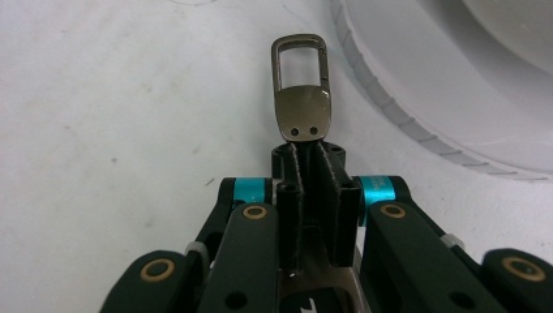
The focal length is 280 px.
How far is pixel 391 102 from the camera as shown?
11.0 centimetres

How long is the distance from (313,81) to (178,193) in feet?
0.249

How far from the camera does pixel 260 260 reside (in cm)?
5.7

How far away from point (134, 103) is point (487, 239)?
160 millimetres

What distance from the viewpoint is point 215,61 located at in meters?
0.124

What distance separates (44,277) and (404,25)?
0.181 m

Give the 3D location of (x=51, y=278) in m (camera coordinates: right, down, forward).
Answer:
(-0.097, 0.053, 0.121)

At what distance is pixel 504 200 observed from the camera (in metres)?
0.115

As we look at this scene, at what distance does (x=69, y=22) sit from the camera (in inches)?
5.06

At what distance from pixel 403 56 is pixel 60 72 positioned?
0.148m

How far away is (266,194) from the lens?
84 millimetres

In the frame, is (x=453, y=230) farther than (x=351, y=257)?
Yes

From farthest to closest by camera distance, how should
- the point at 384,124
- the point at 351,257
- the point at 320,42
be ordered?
1. the point at 384,124
2. the point at 320,42
3. the point at 351,257

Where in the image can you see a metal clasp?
(300,84)

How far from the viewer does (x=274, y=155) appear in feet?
0.300

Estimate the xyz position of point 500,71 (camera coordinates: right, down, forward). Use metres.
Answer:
(0.083, -0.032, 0.105)

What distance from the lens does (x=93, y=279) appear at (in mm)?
121

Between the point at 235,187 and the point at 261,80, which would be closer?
the point at 235,187
